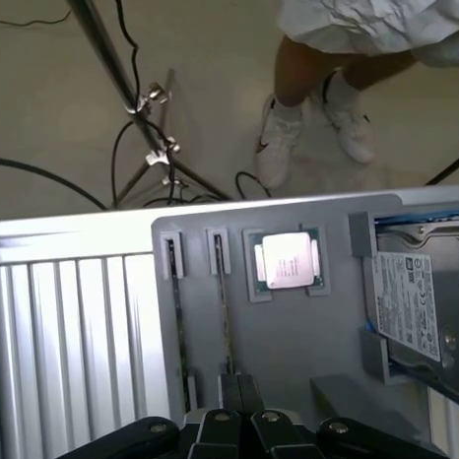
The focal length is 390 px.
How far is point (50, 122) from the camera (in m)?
1.155
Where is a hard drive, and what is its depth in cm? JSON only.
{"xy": [443, 275], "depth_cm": 20.8}
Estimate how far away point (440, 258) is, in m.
0.210
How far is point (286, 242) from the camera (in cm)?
30.3
